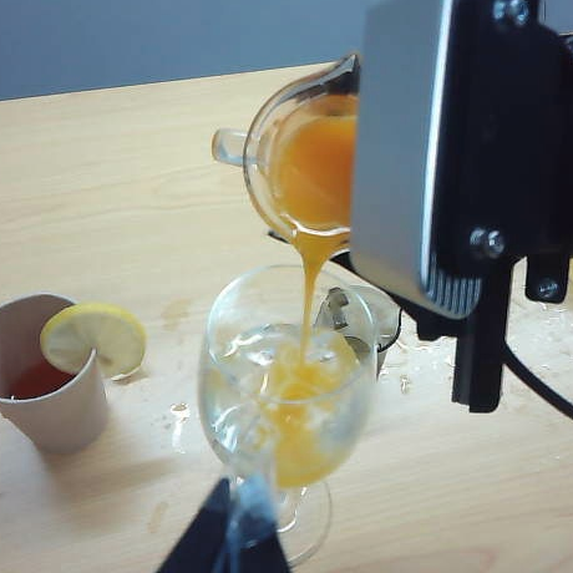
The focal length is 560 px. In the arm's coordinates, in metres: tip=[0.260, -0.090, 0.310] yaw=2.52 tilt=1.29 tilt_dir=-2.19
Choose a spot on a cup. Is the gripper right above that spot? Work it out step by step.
Cup: pixel (65, 417)
Going straight down, the gripper lands: below the picture
Gap right in the picture ~ -0.126 m
Gap up in the picture ~ 0.137 m
Picture right, in the arm's axes = (cos(yaw), sin(yaw)) = (cos(2.52), sin(2.52)) = (-0.813, 0.582)
Picture up, in the arm's axes = (-sin(yaw), cos(yaw)) = (-0.582, -0.813)
Move = gap right * picture right + gap up * picture up = -0.126 * (-0.813, 0.582) + 0.137 * (-0.582, -0.813) = (0.023, -0.185) m
Target = tip + move = (0.260, -0.090) + (0.023, -0.185) = (0.283, -0.275) m
Length of the move = sqrt(0.023**2 + (-0.185)**2) = 0.186 m
Lined up (within 0.02 m)? 0.186 >= 0.02, so no
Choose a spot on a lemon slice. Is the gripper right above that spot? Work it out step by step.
Lemon slice: pixel (107, 329)
Going straight down, the gripper lands: below the picture
Gap right in the picture ~ -0.098 m
Gap up in the picture ~ 0.167 m
Picture right, in the arm's axes = (cos(yaw), sin(yaw)) = (cos(2.52), sin(2.52)) = (-0.813, 0.582)
Picture up, in the arm's axes = (-sin(yaw), cos(yaw)) = (-0.582, -0.813)
Move = gap right * picture right + gap up * picture up = -0.098 * (-0.813, 0.582) + 0.167 * (-0.582, -0.813) = (-0.018, -0.193) m
Target = tip + move = (0.260, -0.090) + (-0.018, -0.193) = (0.242, -0.283) m
Length of the move = sqrt((-0.018)**2 + (-0.193)**2) = 0.194 m
Lined up (within 0.02 m)? 0.194 >= 0.02, so no
